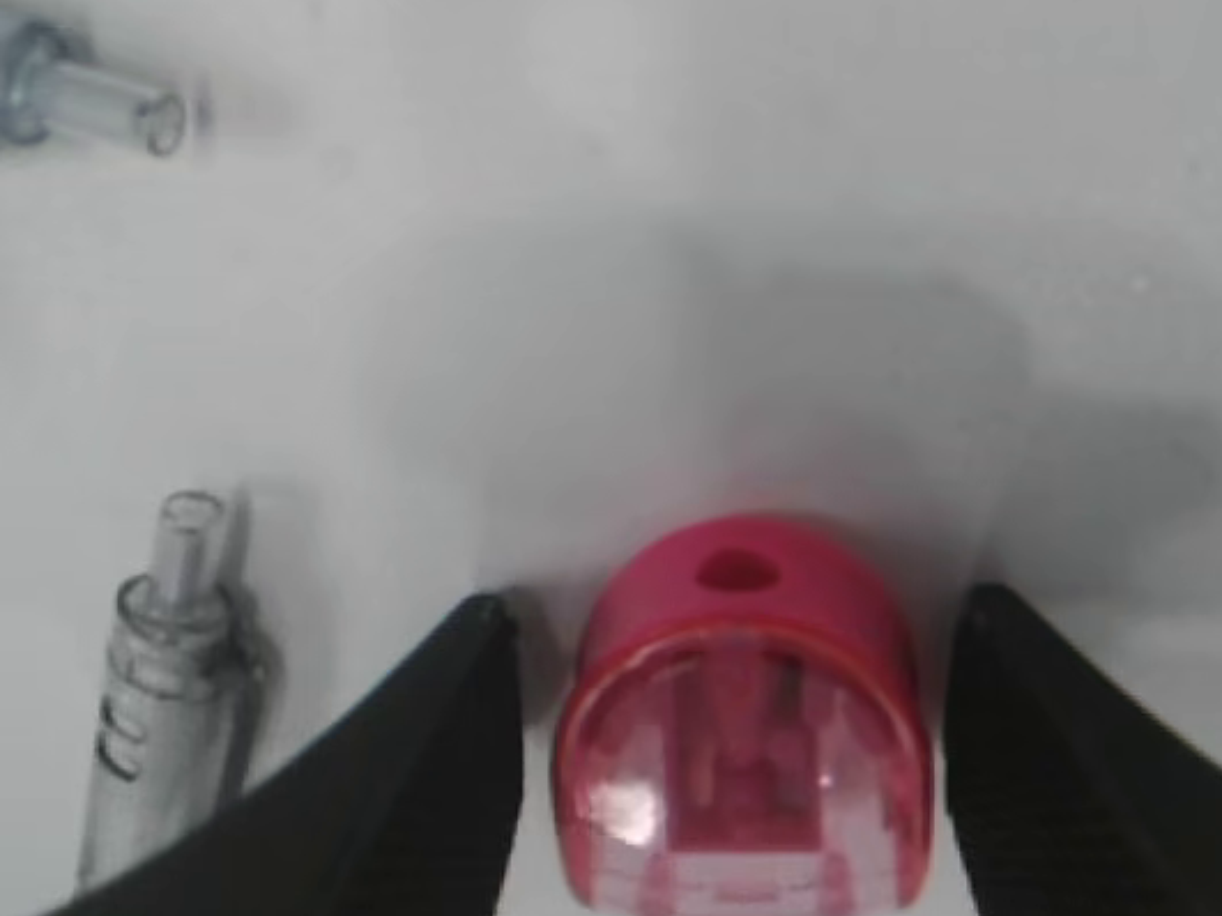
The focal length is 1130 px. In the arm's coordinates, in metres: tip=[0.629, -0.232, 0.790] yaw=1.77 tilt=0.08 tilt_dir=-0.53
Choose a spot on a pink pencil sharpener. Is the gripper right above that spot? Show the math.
Pink pencil sharpener: at (744, 753)
Going straight down, the gripper lands at: (730, 624)
Error right in the picture ≈ 0.003 m
Error up in the picture ≈ -0.002 m
Picture right, in the arm's axes = (cos(yaw), sin(yaw)) = (cos(1.77), sin(1.77)) = (-0.198, 0.980)
Picture up, in the arm's axes = (-sin(yaw), cos(yaw)) = (-0.980, -0.198)
Move = error right * picture right + error up * picture up = 0.003 * (-0.198, 0.980) + (-0.002) * (-0.980, -0.198) = (0.001, 0.003) m
Goal = tip + move = (0.629, -0.232) + (0.001, 0.003) = (0.630, -0.229) m
Length of the move = sqrt(0.001^2 + 0.003^2) = 0.003 m
Lined up (within 0.02 m)? 0.003 < 0.02, so yes
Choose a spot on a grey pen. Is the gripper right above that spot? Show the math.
Grey pen: at (180, 684)
Going straight down, the gripper lands at: (730, 624)
Error right in the picture ≈ -0.056 m
Error up in the picture ≈ -0.003 m
Picture right, in the arm's axes = (cos(yaw), sin(yaw)) = (cos(1.77), sin(1.77)) = (-0.198, 0.980)
Picture up, in the arm's axes = (-sin(yaw), cos(yaw)) = (-0.980, -0.198)
Move = error right * picture right + error up * picture up = -0.056 * (-0.198, 0.980) + (-0.003) * (-0.980, -0.198) = (0.014, -0.054) m
Goal = tip + move = (0.629, -0.232) + (0.014, -0.054) = (0.643, -0.286) m
Length of the move = sqrt(0.014^2 + (-0.054)^2) = 0.056 m
Lined up (within 0.02 m)? 0.056 >= 0.02, so no
